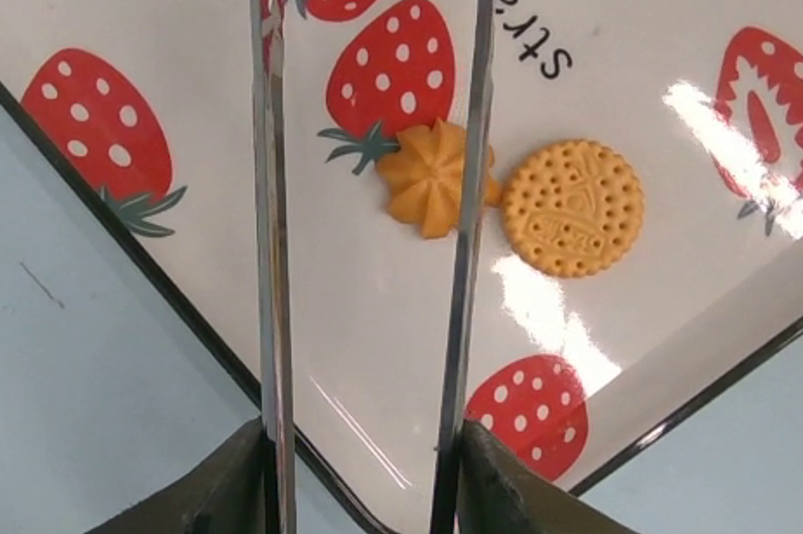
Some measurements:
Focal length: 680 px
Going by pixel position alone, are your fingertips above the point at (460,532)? yes
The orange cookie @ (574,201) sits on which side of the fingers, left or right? right
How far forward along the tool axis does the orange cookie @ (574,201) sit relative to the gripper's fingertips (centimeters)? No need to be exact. 11cm
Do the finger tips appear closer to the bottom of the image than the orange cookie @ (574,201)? yes
